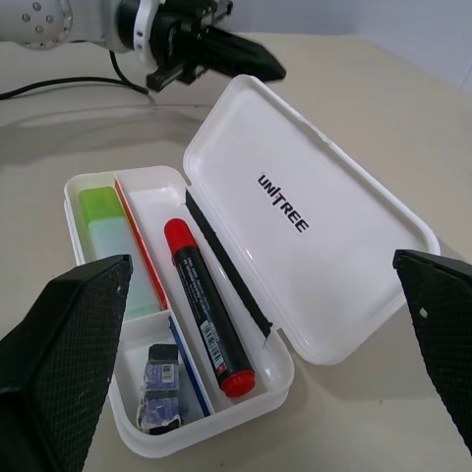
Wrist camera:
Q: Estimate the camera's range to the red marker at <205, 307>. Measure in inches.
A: ~8.6 in
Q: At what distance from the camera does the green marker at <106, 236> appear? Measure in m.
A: ~0.252 m
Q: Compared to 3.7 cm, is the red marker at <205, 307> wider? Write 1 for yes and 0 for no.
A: 0
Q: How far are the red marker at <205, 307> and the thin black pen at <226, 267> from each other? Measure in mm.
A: ~36 mm
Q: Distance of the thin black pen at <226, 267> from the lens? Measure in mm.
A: ~246 mm
